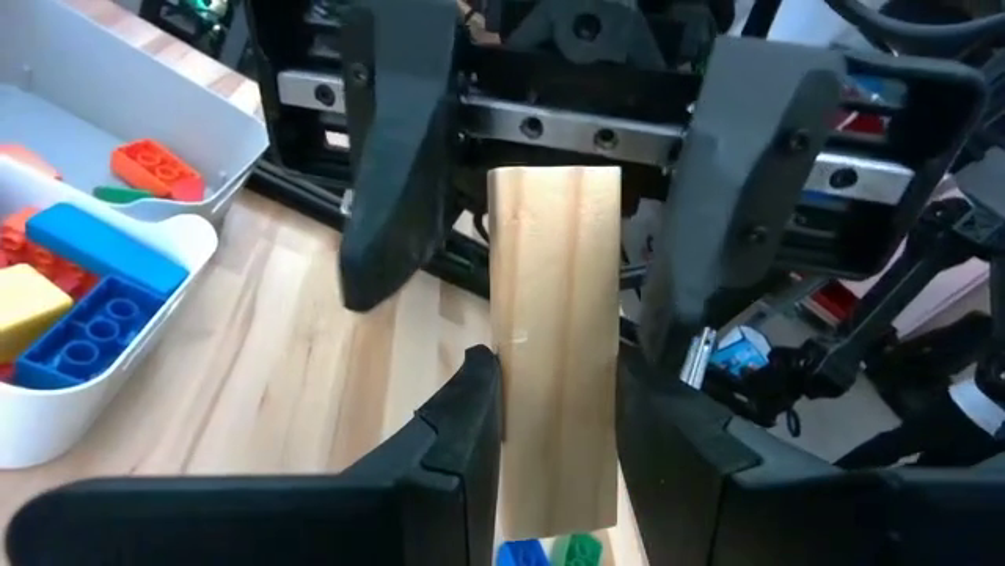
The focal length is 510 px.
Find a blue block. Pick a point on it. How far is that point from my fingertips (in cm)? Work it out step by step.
Where the fingertips would meet: pixel (554, 376), depth ≈ 11.0 cm
Blue block: pixel (88, 242), depth ≈ 28.0 cm
Ahead = object depth - fingertip depth = 28.0 - 11.0 = 17.0 cm
Right of the fingertips ≈ -24.3 cm
Down from the fingertips ≈ -4.4 cm
Straight-line distance = √(ahead² + right² + down²) = √(17.0² + (-24.3)² + (-4.4)²) = 30.0 cm
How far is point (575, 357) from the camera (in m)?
0.10
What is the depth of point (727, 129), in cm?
10.2
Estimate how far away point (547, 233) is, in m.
0.10
